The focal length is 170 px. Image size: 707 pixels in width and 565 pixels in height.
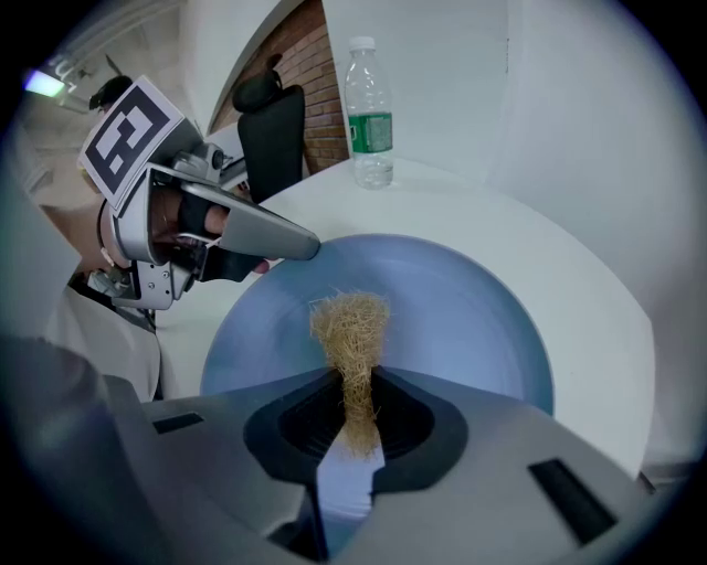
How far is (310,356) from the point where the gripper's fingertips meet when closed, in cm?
4.0

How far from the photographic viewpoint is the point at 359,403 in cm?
9.2

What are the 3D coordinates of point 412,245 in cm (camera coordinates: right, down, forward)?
(4.7, -3.1, 13.6)

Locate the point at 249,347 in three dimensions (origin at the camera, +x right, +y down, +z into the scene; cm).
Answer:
(-9.3, 5.6, 12.4)

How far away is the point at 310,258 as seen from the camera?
0.14 meters

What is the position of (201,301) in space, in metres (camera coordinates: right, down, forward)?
(-0.210, 0.027, 0.176)

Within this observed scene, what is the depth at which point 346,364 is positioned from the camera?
3.90 inches

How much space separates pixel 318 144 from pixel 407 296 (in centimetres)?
104.5

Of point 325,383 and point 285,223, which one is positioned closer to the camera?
point 325,383

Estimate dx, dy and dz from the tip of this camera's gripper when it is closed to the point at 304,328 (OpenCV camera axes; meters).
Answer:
(-0.039, -0.013, 0.032)

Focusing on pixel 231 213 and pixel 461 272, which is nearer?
pixel 231 213

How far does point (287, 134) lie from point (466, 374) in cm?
71.5

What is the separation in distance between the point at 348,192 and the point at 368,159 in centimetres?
6.6

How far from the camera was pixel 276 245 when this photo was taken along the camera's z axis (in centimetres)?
11.1

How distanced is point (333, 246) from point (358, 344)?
86 millimetres

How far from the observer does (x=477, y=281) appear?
11.6 centimetres

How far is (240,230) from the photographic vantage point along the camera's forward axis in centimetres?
9.1

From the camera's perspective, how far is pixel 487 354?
0.10 metres

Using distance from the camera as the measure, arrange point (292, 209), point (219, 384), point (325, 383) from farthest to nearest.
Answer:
point (292, 209) > point (219, 384) > point (325, 383)

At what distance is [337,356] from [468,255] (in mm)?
167

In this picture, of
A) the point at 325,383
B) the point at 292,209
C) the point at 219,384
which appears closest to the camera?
the point at 325,383

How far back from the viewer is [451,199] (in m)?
0.23

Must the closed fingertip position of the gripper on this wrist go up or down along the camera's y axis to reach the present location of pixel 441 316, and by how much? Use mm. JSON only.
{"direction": "up", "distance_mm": 25}

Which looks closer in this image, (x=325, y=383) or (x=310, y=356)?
(x=325, y=383)

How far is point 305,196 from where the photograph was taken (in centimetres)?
28.4

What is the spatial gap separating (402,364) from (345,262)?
0.10 meters

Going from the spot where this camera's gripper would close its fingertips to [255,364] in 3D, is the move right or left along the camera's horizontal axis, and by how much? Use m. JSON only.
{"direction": "left", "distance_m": 0.079}
